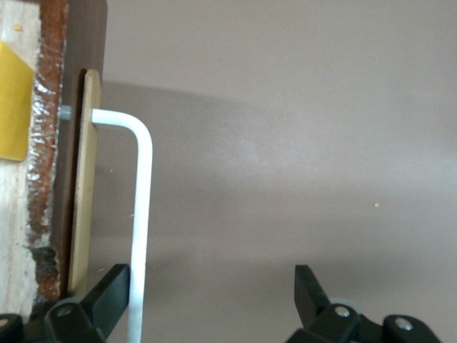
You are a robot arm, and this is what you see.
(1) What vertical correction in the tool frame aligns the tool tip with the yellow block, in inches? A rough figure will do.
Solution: up: 4 inches
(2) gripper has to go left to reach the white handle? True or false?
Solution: true
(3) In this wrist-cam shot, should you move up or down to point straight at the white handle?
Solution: up
